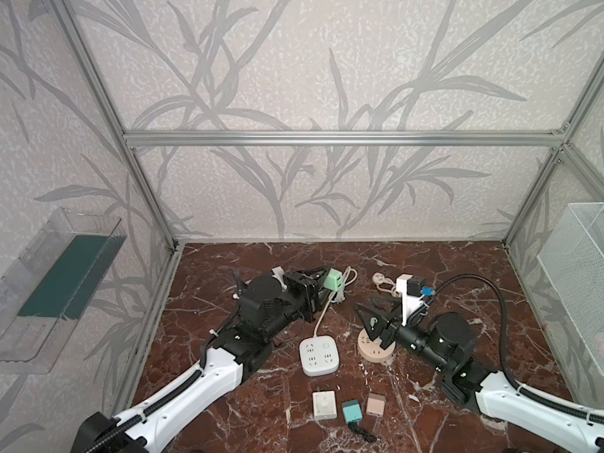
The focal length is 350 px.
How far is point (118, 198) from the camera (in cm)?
98.4
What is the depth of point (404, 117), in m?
0.951
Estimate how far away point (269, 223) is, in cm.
122.5
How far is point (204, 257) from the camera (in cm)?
119.7
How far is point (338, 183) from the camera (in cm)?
111.7
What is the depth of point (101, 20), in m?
0.768
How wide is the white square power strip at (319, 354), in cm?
10.1
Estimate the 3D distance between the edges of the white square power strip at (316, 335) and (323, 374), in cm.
10.3
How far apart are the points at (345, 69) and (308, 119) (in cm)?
15.5
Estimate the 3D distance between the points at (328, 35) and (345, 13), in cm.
5.5
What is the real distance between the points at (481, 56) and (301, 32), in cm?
42.6
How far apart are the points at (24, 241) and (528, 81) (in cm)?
117.7
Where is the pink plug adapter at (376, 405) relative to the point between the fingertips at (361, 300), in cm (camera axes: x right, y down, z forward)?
4.7, 26.3, 11.5
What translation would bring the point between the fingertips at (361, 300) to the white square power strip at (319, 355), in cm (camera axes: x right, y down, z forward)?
-9.1, 15.9, 19.2
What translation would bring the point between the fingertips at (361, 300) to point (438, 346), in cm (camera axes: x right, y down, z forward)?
11.7, 6.7, -13.8
